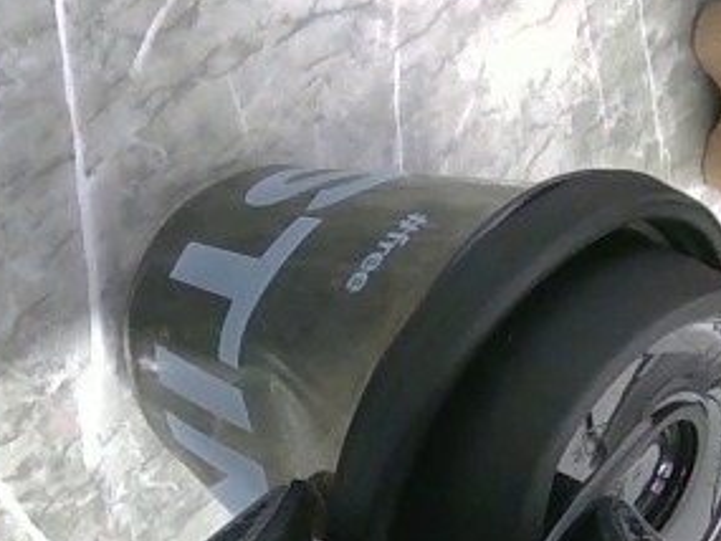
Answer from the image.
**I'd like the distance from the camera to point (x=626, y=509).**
Estimated at 130 mm.

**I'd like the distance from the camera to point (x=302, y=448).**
Estimated at 147 mm.

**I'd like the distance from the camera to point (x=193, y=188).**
Estimated at 207 mm.

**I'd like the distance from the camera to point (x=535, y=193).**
Estimated at 133 mm.

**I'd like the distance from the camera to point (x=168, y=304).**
Estimated at 184 mm.

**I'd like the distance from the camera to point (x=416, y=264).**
Estimated at 139 mm.

